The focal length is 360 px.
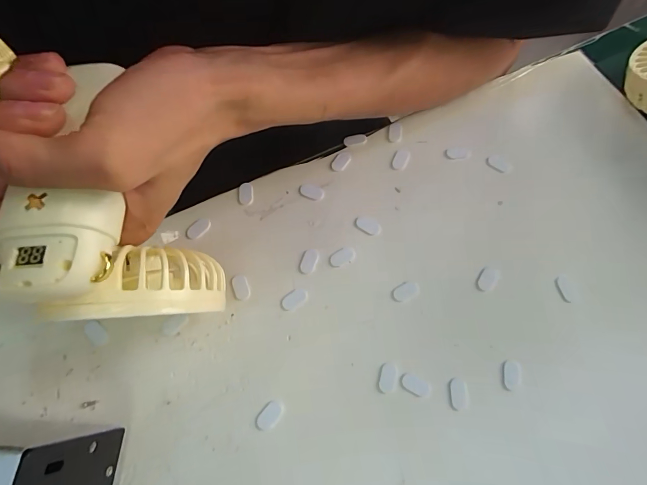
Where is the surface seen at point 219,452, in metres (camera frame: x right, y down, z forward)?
(-0.062, 0.126, 0.215)

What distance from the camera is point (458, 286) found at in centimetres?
24.7

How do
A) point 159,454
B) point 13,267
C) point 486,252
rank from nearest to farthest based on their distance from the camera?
point 13,267
point 159,454
point 486,252

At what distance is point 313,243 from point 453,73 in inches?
6.05

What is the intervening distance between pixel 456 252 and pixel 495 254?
0.03 m

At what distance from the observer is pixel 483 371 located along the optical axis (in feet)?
0.74

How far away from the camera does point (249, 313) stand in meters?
0.24

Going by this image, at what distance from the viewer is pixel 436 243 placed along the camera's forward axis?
0.26 meters

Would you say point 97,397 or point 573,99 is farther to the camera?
point 573,99

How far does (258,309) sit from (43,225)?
0.13m

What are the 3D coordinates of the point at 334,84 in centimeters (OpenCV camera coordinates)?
(0.6, -8.8, 20.1)

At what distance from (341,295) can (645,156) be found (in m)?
0.27

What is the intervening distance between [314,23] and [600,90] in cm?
28.4

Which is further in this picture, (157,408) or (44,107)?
(157,408)

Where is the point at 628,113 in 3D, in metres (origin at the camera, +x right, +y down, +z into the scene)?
(0.249, -0.106, 0.294)

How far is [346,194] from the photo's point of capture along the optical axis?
26.9 centimetres

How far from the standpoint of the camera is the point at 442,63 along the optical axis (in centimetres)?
24.3

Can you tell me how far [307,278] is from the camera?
0.25 meters

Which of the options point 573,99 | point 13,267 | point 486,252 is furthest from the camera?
point 573,99

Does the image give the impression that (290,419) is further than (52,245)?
Yes

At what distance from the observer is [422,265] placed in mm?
253

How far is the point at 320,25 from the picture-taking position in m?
0.40

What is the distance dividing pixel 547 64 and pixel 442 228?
7.30 inches
